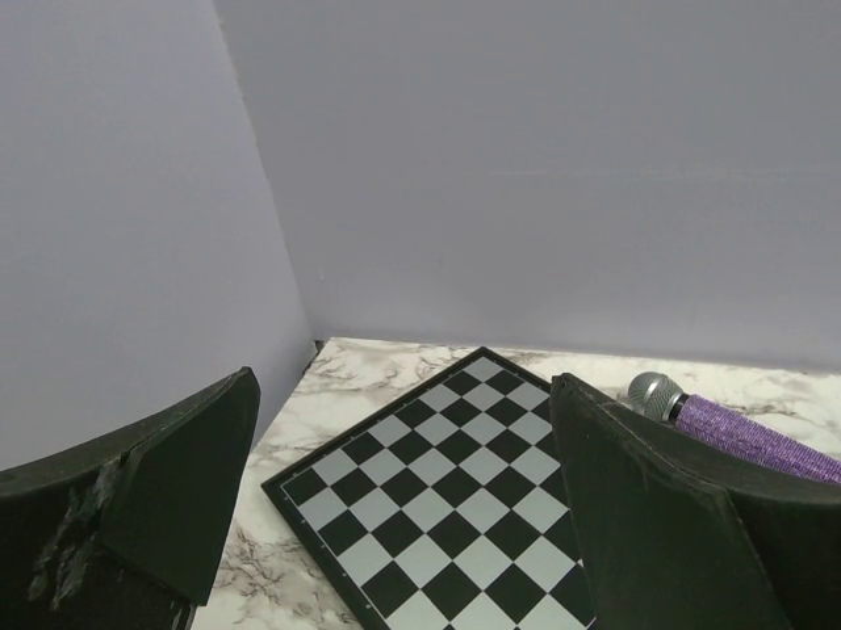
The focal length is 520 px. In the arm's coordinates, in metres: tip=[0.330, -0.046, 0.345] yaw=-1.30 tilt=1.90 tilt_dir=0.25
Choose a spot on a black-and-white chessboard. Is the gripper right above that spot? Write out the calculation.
Black-and-white chessboard: pixel (430, 512)
Spot straight below the gripper: below the picture
Gap right in the picture ≈ -0.014 m
Gap up in the picture ≈ 0.192 m
Picture right, in the arm's axes = (cos(yaw), sin(yaw)) = (cos(-1.30), sin(-1.30)) = (0.267, -0.964)
Picture up, in the arm's axes = (-sin(yaw), cos(yaw)) = (0.964, 0.267)
Move = gap right * picture right + gap up * picture up = -0.014 * (0.267, -0.964) + 0.192 * (0.964, 0.267) = (0.181, 0.065) m
New position = tip + move = (0.330, -0.046) + (0.181, 0.065) = (0.511, 0.019) m
Distance to move = sqrt(0.181^2 + 0.065^2) = 0.192 m
Lined up (within 0.02 m)? 0.192 >= 0.02, so no
